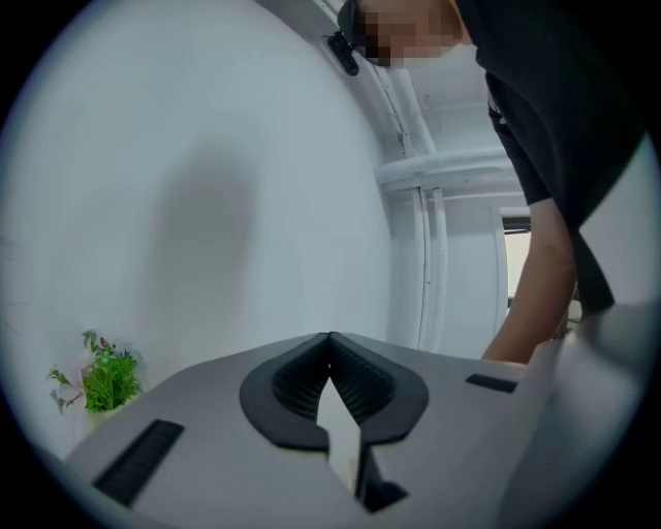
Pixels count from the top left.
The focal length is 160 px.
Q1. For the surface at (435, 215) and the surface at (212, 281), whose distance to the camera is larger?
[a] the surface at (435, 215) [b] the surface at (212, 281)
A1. a

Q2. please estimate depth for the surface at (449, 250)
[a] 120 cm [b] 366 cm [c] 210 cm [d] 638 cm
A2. a

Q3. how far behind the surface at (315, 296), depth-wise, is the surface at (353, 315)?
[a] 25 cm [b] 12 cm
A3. a

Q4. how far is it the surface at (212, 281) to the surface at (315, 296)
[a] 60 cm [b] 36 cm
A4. b

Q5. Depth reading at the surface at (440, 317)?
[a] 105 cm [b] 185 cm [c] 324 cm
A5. a

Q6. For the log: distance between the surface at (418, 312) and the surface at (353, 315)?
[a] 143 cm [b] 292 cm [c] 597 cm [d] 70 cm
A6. d

